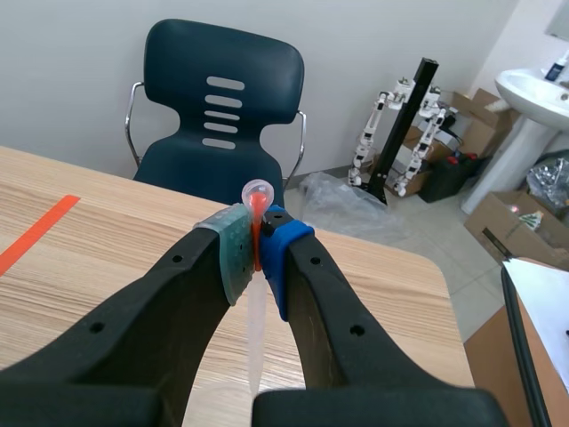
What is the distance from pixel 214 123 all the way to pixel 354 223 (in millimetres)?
803

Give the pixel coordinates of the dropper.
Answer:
(256, 316)

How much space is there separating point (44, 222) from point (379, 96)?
1377 millimetres

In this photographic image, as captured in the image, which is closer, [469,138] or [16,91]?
[16,91]

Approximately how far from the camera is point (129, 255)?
1.357ft

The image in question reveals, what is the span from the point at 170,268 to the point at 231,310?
0.32m

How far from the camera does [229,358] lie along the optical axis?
0.35m

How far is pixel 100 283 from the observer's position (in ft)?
1.24

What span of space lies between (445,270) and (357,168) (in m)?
0.63

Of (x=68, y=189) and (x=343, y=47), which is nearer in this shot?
(x=68, y=189)

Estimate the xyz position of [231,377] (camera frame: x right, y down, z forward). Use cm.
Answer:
(-5.7, 16.1, 33.5)

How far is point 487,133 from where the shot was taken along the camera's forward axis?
1.86 meters

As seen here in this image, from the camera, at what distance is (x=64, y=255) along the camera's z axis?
0.39 metres

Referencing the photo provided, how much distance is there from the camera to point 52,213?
434 millimetres

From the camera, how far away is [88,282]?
1.232 feet

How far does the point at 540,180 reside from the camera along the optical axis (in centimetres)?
171.4

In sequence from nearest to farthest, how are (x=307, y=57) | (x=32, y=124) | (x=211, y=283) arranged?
(x=211, y=283) < (x=32, y=124) < (x=307, y=57)

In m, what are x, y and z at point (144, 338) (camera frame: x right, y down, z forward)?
(-0.029, 0.025, 0.068)
